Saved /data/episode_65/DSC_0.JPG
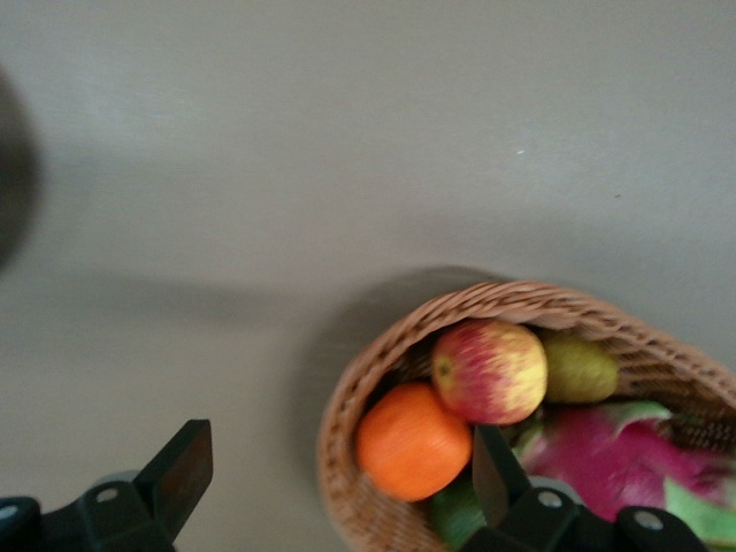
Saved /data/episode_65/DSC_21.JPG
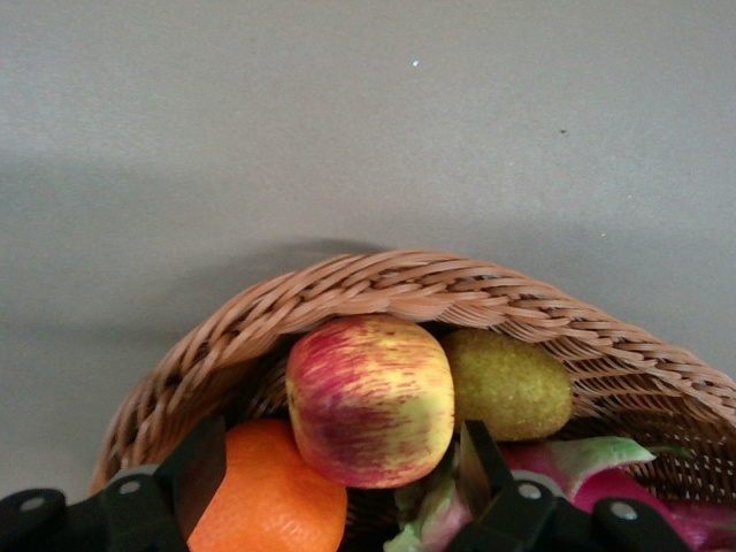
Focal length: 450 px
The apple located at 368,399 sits 6.3 inches from the camera.
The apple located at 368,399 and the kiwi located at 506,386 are 2.5 inches apart.
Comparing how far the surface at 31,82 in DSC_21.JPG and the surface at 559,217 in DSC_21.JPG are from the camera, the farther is the surface at 559,217 in DSC_21.JPG.
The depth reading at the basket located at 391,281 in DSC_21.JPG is 6.6 inches.
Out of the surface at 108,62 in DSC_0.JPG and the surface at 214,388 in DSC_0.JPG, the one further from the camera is the surface at 214,388 in DSC_0.JPG.
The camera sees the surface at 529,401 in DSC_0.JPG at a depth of 10.7 inches.
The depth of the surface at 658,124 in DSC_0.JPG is 12.5 inches.
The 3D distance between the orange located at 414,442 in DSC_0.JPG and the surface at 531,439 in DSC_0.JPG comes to 3.1 inches.
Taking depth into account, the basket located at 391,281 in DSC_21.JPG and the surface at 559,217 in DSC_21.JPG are 4.7 inches apart.
